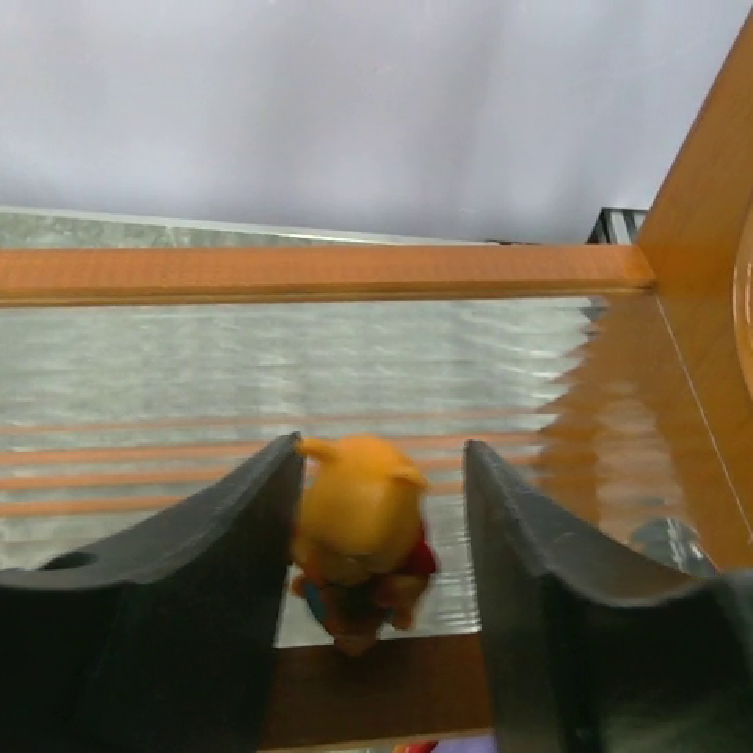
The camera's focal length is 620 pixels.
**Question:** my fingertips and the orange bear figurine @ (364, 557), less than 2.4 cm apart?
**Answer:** No.

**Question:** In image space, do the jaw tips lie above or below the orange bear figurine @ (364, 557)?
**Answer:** Above.

